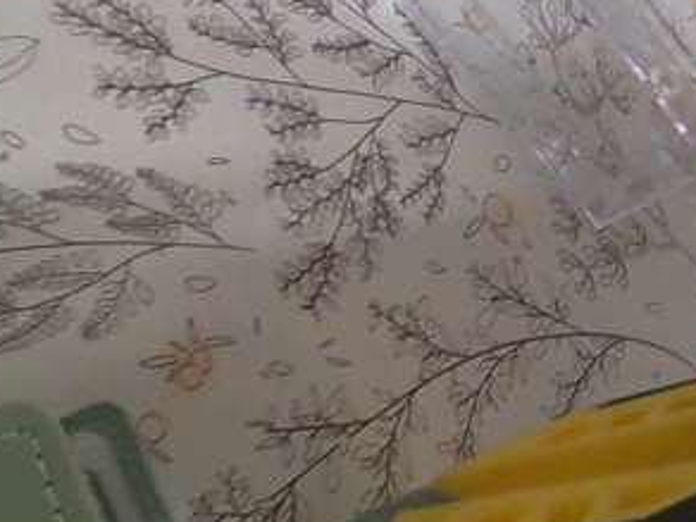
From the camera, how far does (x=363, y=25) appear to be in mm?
229

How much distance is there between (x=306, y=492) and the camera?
0.601 ft

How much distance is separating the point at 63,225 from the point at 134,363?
29mm

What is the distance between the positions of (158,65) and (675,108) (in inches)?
5.68

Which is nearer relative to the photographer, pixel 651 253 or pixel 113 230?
pixel 113 230

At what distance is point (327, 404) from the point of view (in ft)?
0.63

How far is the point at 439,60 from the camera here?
240 mm

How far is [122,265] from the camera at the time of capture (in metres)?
0.17

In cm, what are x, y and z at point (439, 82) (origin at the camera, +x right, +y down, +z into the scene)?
(2.3, -4.5, 23.8)

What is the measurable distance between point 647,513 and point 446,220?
11.5 cm

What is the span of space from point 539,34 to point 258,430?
0.14 m

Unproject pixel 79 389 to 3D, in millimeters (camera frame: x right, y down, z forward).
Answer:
(-48, 23, 164)

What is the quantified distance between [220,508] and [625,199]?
14.7 centimetres

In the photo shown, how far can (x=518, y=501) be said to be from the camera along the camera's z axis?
0.14 metres

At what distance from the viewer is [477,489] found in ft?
0.54

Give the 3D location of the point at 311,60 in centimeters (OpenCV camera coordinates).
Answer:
(-0.9, -4.6, 21.6)

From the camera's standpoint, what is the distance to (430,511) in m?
0.15

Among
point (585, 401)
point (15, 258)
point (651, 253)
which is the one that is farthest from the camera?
point (651, 253)

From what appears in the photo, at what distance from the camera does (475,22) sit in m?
0.25

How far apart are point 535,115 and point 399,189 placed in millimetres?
55

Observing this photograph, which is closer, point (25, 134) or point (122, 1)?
point (25, 134)

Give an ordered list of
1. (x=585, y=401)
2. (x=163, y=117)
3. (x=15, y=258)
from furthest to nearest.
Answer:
(x=585, y=401), (x=163, y=117), (x=15, y=258)
